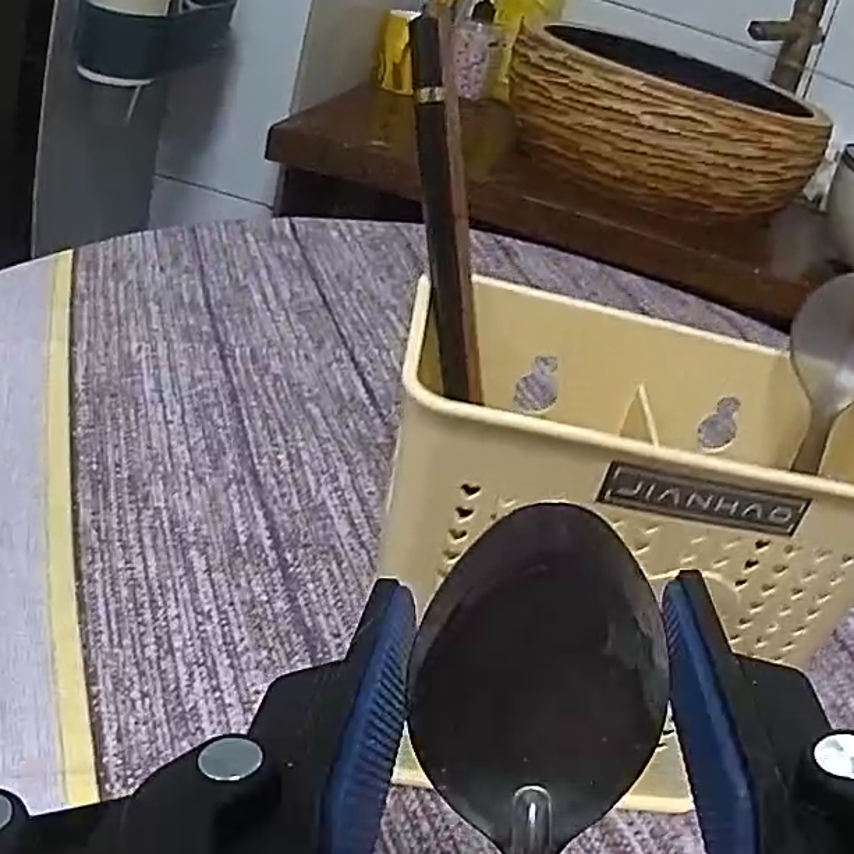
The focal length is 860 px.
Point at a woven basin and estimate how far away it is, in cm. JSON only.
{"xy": [670, 131], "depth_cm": 80.5}
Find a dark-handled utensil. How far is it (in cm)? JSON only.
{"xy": [438, 137], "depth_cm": 21.9}
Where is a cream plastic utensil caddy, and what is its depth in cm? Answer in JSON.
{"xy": [585, 376], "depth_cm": 25.6}
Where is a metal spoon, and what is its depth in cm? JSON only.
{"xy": [538, 659], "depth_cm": 10.4}
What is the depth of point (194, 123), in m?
0.90
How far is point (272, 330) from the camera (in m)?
0.48
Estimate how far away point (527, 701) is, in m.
0.10
